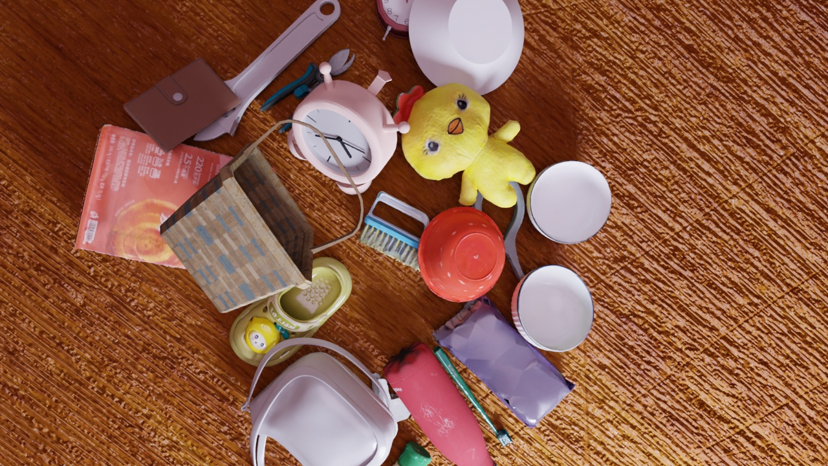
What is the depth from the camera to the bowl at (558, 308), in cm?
82.7
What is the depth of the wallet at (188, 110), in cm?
77.1
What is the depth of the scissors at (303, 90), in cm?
81.6
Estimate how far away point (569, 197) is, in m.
0.796
